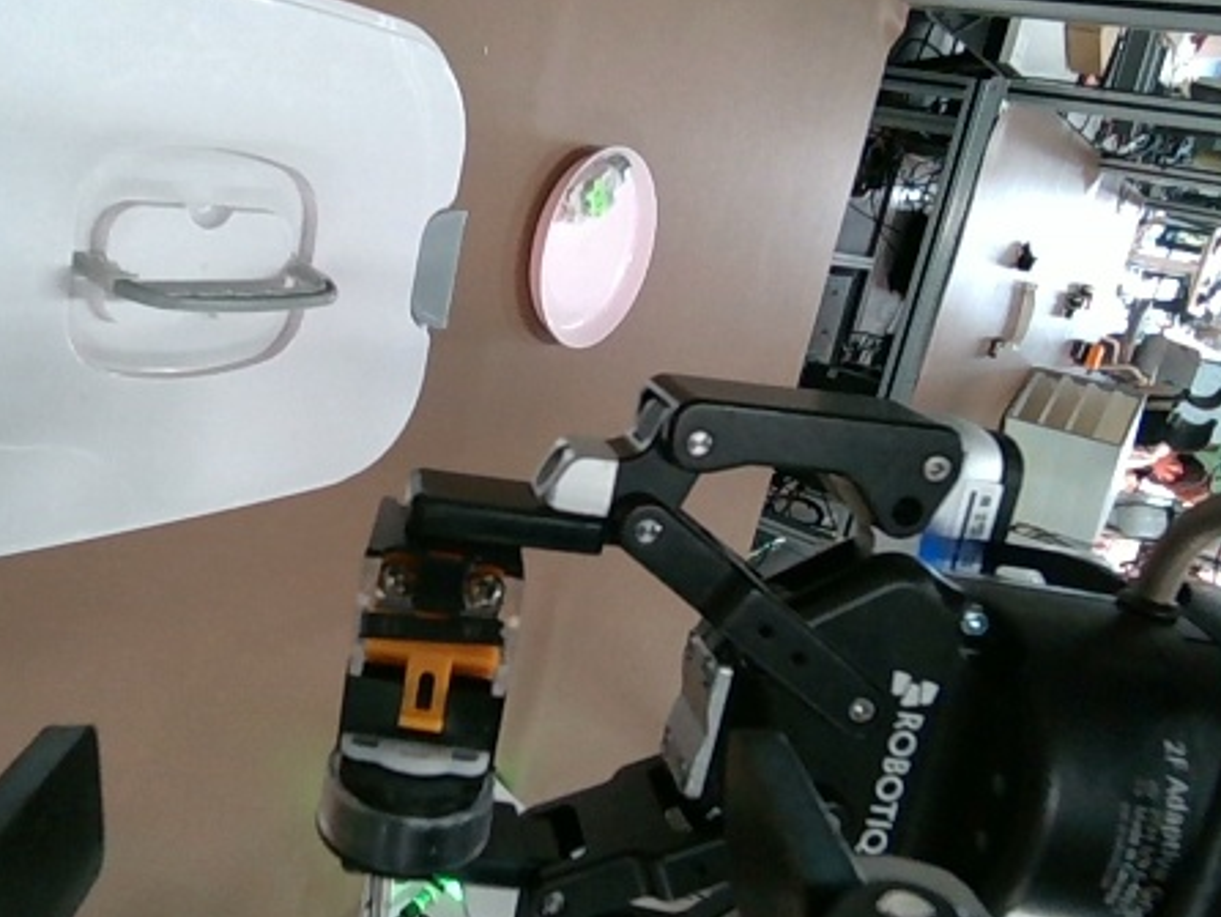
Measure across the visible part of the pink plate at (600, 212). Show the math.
Physical size ≈ 18.0 cm
Edge pixels: (576, 344), (609, 147)
Size in pixels = √((609 - 576)² + (344 - 147)²) = 200 px
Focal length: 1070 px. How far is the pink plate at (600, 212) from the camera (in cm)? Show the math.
Distance = focal length · physical size / size in pixels = 1070 · 18.0 / 200 = 96.3 cm
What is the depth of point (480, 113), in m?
0.80
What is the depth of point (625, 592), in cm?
126.1
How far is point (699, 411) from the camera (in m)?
0.22
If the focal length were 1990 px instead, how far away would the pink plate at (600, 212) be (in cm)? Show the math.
Distance = focal length · physical size / size in pixels = 1990 · 18.0 / 200 = 179.1 cm
